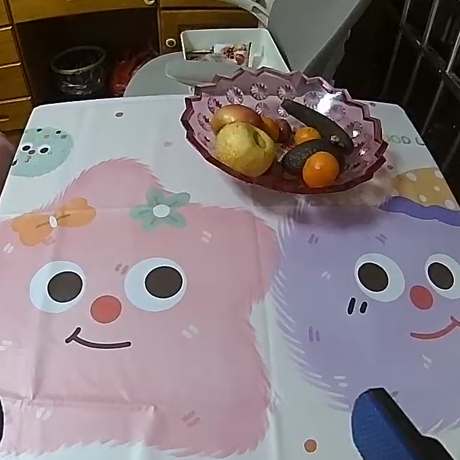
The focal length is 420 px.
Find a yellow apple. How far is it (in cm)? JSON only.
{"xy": [244, 148], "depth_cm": 44.7}
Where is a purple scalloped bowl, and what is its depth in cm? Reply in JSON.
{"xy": [263, 87], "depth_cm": 58.2}
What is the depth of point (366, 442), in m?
0.097
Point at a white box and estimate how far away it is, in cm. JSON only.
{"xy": [195, 41], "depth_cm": 103.1}
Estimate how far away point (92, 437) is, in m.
0.368
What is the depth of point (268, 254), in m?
0.471
